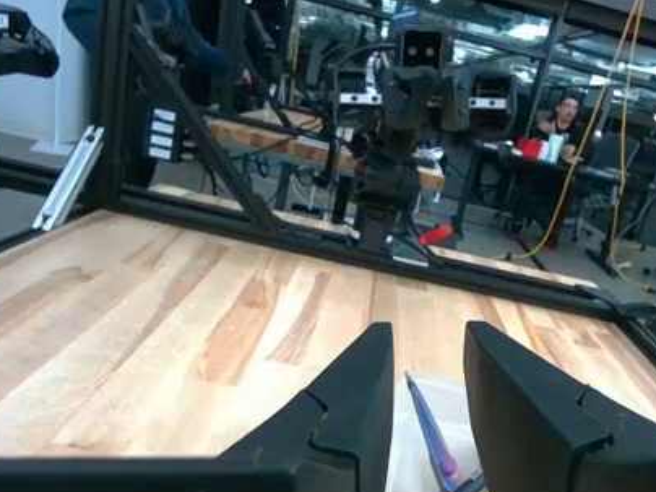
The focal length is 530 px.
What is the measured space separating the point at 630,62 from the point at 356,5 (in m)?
2.081

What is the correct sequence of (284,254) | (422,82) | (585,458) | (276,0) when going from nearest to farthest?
(585,458) < (422,82) < (284,254) < (276,0)

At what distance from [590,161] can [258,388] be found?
418.2cm

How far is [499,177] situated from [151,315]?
13.315 feet

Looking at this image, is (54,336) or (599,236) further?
(599,236)

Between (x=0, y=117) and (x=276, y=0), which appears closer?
(x=276, y=0)

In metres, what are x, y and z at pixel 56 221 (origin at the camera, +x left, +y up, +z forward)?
(0.313, 0.028, 0.654)

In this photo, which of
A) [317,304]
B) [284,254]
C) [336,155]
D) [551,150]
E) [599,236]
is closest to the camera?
[317,304]

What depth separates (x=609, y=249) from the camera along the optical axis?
13.171ft

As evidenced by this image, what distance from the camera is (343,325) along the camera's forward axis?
54.8 centimetres

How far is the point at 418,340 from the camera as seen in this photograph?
54.9 centimetres

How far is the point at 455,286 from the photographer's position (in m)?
0.714

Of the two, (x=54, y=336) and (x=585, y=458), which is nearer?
(x=585, y=458)

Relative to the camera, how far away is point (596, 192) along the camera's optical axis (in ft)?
13.127

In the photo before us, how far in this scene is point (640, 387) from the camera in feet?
1.747

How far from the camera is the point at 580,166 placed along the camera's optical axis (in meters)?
3.721

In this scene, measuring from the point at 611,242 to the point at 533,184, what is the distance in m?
0.786

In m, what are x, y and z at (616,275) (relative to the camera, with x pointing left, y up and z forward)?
(-2.163, -0.217, 3.742)

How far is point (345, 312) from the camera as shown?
1.897ft

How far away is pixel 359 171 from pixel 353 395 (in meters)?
0.628

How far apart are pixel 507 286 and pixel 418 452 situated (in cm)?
40.3

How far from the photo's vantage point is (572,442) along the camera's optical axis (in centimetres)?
5.8

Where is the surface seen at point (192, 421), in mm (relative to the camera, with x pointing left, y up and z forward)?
(91, -120, 371)
